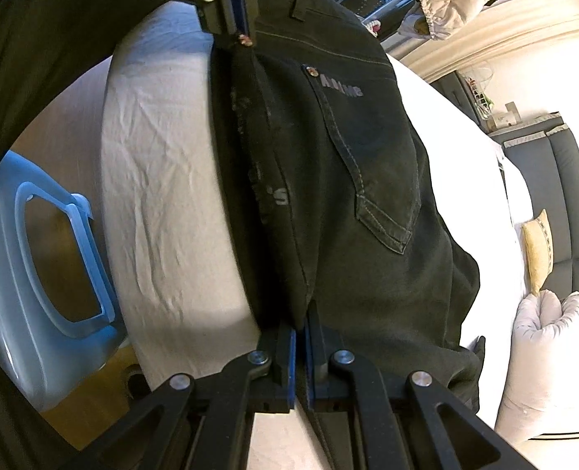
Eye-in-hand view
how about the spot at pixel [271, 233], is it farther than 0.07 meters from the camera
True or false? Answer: True.
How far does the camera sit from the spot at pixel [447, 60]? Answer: 1.193 meters.
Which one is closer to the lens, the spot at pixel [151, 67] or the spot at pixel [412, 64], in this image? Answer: The spot at pixel [151, 67].
